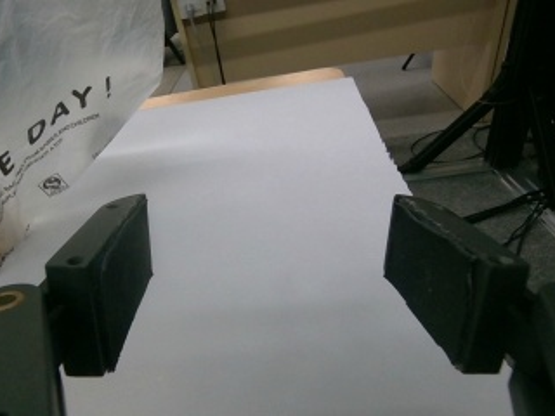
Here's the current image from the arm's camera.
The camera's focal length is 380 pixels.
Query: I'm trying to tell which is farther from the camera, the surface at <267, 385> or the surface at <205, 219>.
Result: The surface at <205, 219>
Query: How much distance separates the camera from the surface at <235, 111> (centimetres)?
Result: ~36.1 cm
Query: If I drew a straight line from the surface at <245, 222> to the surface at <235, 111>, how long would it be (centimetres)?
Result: ~17.2 cm
